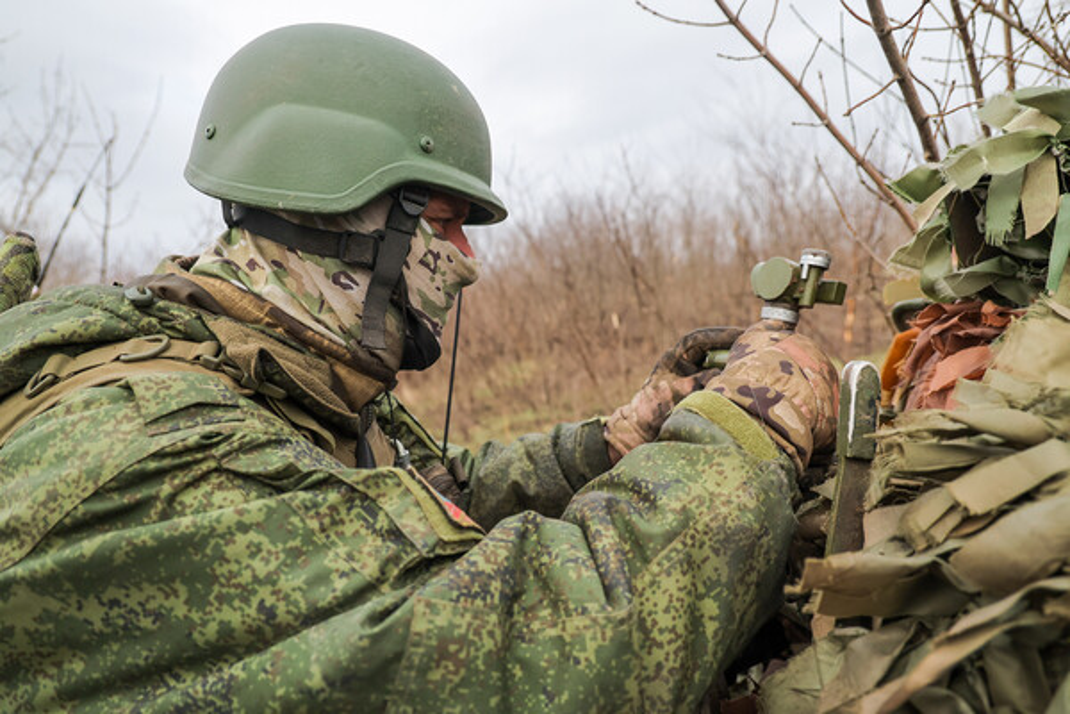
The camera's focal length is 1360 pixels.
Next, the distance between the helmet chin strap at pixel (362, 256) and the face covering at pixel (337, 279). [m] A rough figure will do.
0.03

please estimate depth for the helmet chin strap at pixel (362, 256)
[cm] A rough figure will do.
121

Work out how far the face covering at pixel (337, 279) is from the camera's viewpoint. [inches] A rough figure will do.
47

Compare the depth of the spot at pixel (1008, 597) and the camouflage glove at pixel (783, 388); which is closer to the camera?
spot at pixel (1008, 597)

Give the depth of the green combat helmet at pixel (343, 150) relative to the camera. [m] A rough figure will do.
1.22

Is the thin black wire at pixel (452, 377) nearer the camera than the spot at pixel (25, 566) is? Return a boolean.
False

